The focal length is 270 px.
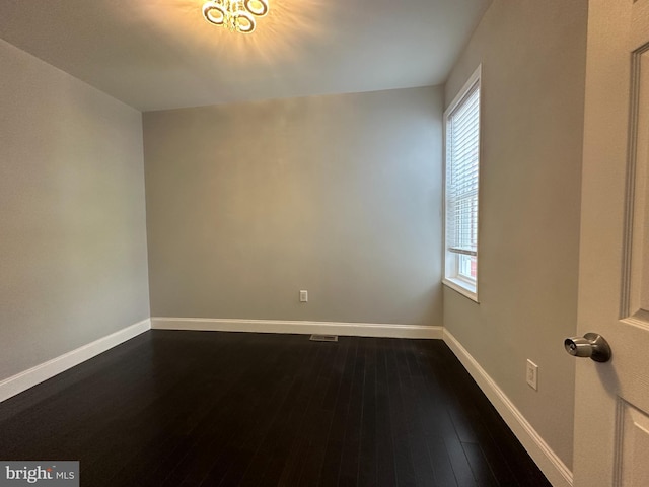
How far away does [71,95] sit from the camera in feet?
8.09

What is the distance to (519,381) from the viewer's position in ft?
4.98

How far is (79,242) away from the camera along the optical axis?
2.55 meters

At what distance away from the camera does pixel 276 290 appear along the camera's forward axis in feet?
10.3

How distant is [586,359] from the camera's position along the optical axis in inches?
25.7

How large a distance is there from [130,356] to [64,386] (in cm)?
51

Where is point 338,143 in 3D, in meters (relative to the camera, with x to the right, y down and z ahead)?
(0.15, -1.07, 2.93)

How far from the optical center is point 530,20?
4.48ft

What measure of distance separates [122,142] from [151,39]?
55.6 inches

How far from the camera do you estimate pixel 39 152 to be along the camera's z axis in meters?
2.21

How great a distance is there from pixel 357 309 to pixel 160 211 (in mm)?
2566

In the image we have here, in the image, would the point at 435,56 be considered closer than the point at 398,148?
Yes

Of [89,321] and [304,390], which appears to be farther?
[89,321]

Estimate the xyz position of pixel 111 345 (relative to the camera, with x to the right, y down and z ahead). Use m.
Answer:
(-2.19, 1.05, 2.82)

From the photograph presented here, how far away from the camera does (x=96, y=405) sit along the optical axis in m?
1.89

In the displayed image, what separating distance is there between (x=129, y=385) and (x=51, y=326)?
0.89 m

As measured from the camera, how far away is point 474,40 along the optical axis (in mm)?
2000

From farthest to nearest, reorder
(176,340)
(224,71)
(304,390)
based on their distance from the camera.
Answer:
(176,340) > (224,71) > (304,390)

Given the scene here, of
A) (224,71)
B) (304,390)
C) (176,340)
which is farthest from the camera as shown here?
(176,340)

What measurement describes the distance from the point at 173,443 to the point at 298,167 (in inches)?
98.6

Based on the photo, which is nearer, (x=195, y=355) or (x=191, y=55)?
(x=191, y=55)

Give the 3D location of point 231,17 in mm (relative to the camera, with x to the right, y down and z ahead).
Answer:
(-584, -1419, 1728)

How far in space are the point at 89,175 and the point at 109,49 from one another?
1150 mm
